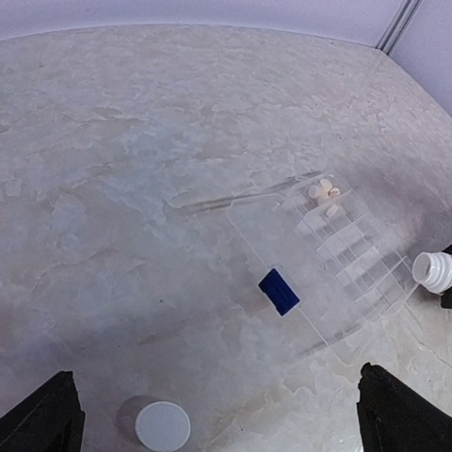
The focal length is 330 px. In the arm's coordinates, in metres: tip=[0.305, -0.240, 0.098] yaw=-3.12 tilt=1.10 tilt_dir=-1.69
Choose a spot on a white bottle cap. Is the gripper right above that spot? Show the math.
White bottle cap: at (162, 426)
Spot straight below the gripper: (180, 409)
Offset right in the image: about -0.009 m
Offset up in the image: about -0.010 m
Image right, in the arm's axes = (cos(yaw), sin(yaw)) = (cos(-3.12), sin(-3.12)) = (-1.000, -0.022)
Image up, in the arm's axes = (-sin(yaw), cos(yaw)) = (0.022, -1.000)
Move = offset right * image right + offset up * image up = -0.009 * (-1.000, -0.022) + (-0.010) * (0.022, -1.000) = (0.009, 0.010) m
Target = tip + move = (0.305, -0.240) + (0.009, 0.010) = (0.314, -0.230) m
Length of the move = sqrt(0.009^2 + 0.010^2) = 0.013 m
Lined up (within 0.02 m)? 0.013 < 0.02, so yes
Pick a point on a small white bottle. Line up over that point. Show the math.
Small white bottle: at (436, 270)
Spot straight below the gripper: (180, 409)
Offset right in the image: about 0.188 m
Offset up in the image: about 0.082 m
Image right, in the arm's axes = (cos(yaw), sin(yaw)) = (cos(-3.12), sin(-3.12)) = (-1.000, -0.022)
Image up, in the arm's axes = (-sin(yaw), cos(yaw)) = (0.022, -1.000)
Move = offset right * image right + offset up * image up = 0.188 * (-1.000, -0.022) + 0.082 * (0.022, -1.000) = (-0.186, -0.086) m
Target = tip + move = (0.305, -0.240) + (-0.186, -0.086) = (0.119, -0.326) m
Length of the move = sqrt((-0.186)^2 + (-0.086)^2) = 0.205 m
Lined up already (within 0.02 m)? 0.205 >= 0.02, so no
